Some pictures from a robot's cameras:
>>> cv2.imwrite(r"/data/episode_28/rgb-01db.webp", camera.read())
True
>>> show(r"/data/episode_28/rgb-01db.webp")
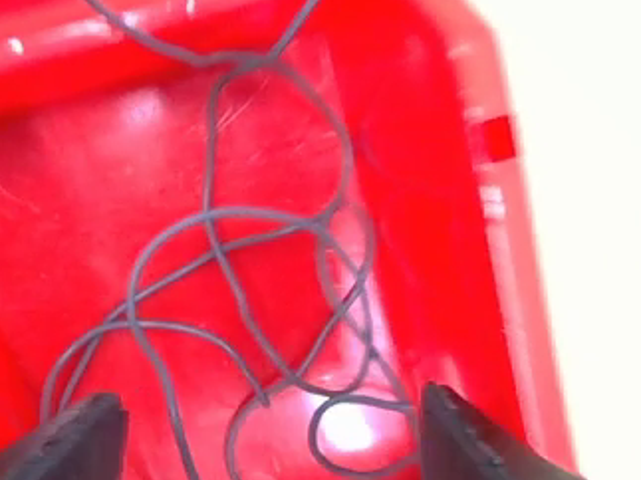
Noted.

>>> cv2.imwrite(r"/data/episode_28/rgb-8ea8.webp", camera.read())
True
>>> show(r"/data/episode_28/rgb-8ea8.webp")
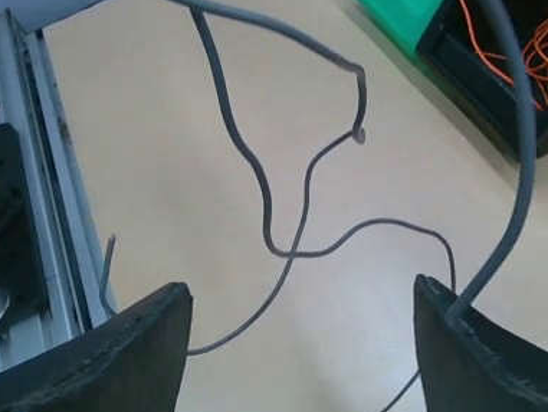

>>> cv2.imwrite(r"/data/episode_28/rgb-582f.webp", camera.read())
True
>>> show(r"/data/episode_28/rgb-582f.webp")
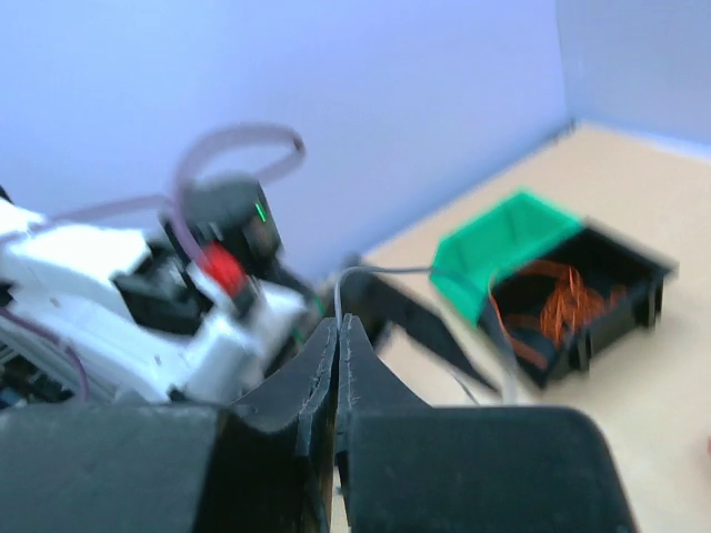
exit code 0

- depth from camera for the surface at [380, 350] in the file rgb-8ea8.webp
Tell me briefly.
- About 31.0 centimetres from the camera.
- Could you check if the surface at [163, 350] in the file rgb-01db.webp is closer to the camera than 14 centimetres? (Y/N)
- N.
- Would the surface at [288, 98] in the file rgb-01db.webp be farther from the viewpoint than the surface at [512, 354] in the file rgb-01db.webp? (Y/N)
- Y.
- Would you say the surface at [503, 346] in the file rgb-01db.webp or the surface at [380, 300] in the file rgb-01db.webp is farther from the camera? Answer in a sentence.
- The surface at [380, 300] in the file rgb-01db.webp is deeper.
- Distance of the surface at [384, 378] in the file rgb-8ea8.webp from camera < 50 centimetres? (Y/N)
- Y.
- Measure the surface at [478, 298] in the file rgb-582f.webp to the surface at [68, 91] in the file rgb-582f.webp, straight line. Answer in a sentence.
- It comes to 60.0 centimetres.
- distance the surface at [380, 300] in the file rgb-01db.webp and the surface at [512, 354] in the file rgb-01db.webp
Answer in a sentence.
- I'd say 7.1 centimetres.
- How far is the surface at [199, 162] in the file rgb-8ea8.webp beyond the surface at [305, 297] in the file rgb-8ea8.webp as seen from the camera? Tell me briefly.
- 8.8 centimetres behind.
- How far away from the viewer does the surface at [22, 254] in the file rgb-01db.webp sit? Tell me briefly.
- Approximately 19.1 centimetres.
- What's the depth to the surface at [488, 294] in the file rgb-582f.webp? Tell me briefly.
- Around 51.9 centimetres.
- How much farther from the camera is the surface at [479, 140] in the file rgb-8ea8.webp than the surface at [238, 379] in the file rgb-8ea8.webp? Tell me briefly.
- Just about 5.2 centimetres.
